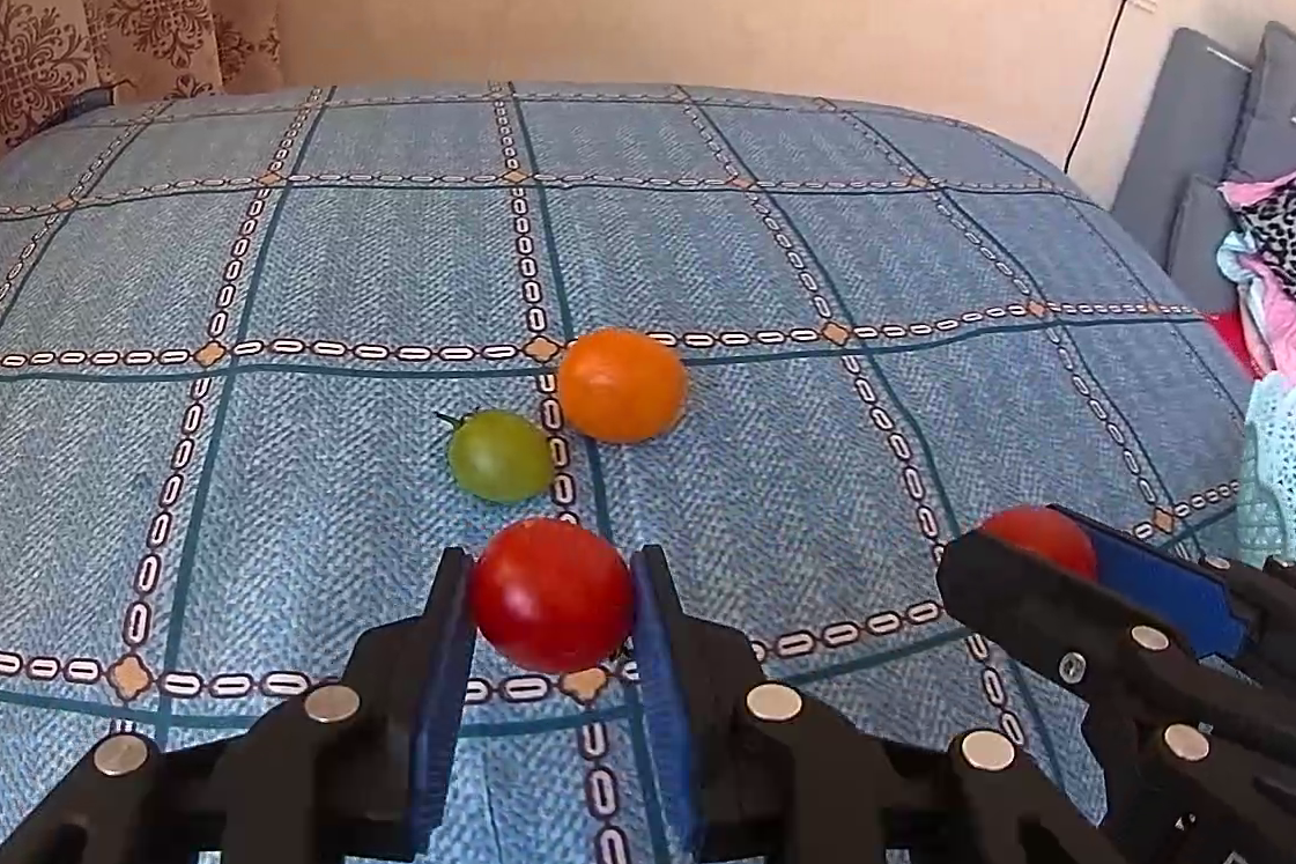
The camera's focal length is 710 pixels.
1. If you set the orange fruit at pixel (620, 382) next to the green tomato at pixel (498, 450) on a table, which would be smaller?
The green tomato
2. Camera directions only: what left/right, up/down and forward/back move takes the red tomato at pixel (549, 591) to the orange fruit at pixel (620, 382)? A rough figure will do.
Right 2 cm, up 3 cm and forward 12 cm
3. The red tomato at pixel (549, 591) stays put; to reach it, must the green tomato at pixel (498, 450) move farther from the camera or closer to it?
Closer
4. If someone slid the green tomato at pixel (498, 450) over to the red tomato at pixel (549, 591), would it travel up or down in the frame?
Down
